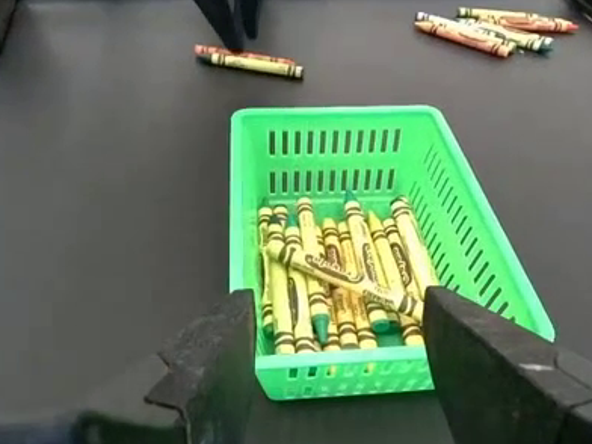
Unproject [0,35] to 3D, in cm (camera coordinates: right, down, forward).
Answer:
(-24.9, -15.7, 41.4)

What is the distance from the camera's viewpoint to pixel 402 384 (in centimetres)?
20.2

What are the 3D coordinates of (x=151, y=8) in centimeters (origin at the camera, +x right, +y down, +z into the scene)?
(-14.4, -21.3, 49.4)

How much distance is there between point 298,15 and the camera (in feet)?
1.61

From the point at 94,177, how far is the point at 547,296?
27.2 cm

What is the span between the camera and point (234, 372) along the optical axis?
8.4 centimetres

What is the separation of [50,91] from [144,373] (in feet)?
1.23

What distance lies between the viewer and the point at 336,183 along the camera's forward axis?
0.950 feet

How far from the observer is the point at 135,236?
0.28 metres

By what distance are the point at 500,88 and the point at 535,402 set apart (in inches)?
15.43

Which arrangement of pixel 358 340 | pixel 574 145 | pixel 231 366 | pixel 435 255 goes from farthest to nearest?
1. pixel 574 145
2. pixel 435 255
3. pixel 358 340
4. pixel 231 366

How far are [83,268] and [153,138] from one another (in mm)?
117

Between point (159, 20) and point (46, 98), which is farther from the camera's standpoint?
point (159, 20)

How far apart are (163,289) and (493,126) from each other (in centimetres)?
26.4

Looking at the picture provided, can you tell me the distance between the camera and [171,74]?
40.2 cm

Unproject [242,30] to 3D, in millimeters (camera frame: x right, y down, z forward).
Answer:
(-41, -144, 373)

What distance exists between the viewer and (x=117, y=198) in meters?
0.30

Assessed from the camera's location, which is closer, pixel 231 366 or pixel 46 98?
pixel 231 366

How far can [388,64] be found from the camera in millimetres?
429

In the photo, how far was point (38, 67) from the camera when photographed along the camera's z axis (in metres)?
0.41

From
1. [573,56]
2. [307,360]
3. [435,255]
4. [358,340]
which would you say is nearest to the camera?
[307,360]

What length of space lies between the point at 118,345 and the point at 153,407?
182mm

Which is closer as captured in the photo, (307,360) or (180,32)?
(307,360)
